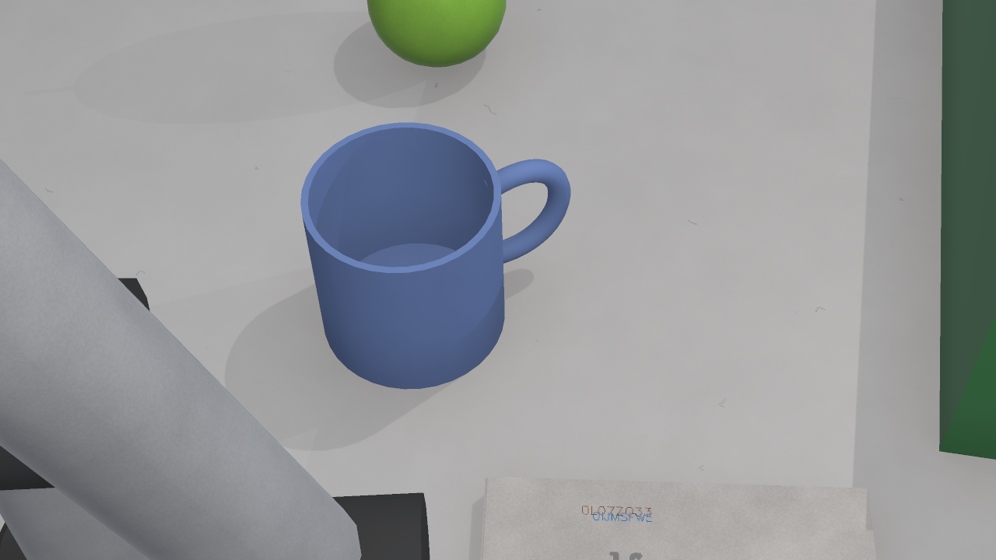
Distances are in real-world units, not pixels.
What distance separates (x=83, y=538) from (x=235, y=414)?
118 millimetres

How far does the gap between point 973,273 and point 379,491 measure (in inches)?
10.05

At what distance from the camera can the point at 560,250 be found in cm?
67.9

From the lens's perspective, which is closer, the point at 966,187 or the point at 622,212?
the point at 966,187

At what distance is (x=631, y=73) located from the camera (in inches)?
29.51

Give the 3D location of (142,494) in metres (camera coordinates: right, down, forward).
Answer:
(-0.093, 0.056, 0.386)

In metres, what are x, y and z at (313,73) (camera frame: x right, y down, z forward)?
(-0.095, -0.106, 0.755)

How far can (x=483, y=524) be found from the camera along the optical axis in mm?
577

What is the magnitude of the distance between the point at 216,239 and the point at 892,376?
1.025ft

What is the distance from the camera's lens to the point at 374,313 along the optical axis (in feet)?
1.943

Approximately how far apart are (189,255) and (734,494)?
0.900 feet

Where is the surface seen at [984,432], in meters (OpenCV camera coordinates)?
(0.196, 0.061, 0.591)

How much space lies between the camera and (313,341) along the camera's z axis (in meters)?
0.650

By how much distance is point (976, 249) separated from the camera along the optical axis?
0.587 meters

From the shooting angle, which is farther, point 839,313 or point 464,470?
point 839,313

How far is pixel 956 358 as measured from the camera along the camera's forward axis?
1.960ft

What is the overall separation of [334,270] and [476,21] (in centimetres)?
18.9

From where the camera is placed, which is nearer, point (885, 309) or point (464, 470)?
point (464, 470)

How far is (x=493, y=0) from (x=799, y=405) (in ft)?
0.822

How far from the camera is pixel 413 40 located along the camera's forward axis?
0.717m

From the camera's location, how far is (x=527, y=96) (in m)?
0.741
